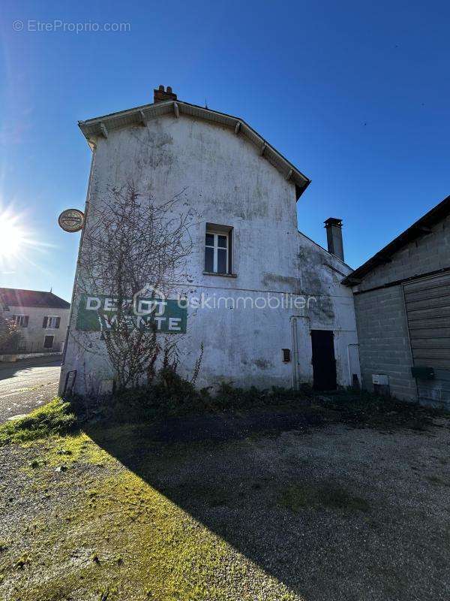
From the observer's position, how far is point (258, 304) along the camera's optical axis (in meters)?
7.78

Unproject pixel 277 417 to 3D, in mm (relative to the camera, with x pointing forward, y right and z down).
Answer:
(5688, 1215, 2719)

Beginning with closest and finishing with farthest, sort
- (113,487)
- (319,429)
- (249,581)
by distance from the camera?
1. (249,581)
2. (113,487)
3. (319,429)

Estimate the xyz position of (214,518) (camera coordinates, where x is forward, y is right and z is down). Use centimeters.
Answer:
(240, -10, 214)

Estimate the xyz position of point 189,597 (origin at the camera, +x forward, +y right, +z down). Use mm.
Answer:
(1639, -239, 1993)

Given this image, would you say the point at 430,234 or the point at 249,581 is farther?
the point at 430,234

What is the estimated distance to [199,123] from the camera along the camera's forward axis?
8492 mm

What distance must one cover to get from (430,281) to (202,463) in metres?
7.32

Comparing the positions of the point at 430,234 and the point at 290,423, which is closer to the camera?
the point at 290,423

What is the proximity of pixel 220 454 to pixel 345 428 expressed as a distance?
287 centimetres

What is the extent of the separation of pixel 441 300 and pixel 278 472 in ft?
20.7

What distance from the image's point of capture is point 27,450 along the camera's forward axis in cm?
379

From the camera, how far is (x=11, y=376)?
501 inches

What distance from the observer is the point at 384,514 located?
2.49 m

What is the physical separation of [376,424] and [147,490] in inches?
196

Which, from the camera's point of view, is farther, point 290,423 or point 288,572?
point 290,423

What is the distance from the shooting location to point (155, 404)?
5.85 metres

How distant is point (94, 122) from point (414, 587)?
10.5 m

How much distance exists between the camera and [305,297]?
8461mm

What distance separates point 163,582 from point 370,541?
1.76 m

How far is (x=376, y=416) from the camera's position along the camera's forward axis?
5918 millimetres

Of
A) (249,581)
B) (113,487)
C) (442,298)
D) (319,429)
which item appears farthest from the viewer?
(442,298)

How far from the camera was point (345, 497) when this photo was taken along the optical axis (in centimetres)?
273
